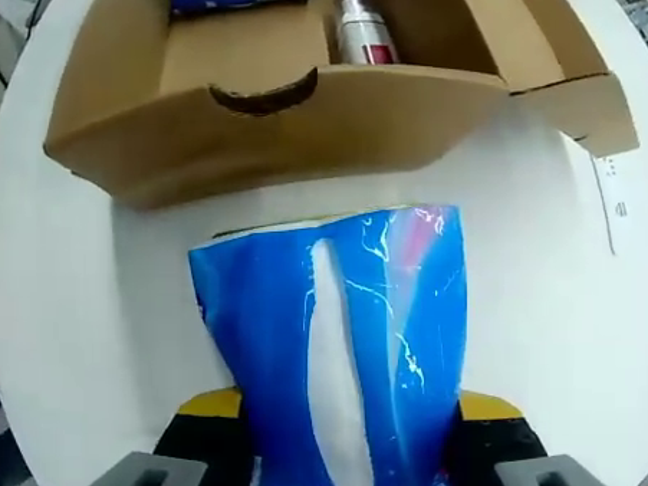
camera to point <565, 65> distance pls 14.7 cm
How much farther from the viewer is point <503, 138> than point <242, 281>? 9.4 cm
Tell me whether point <306, 179> is closer to the camera than point <375, 396>. no
Has point <132, 164> got more than 4 cm of space between it and the camera? yes
Depth to point <424, 108>, please. 9.0 cm
Between point <242, 281> and point <375, 396>, how far is it? 4.8 cm
What's the 3D distance point <306, 179> to point <424, 108>? 7.8 cm
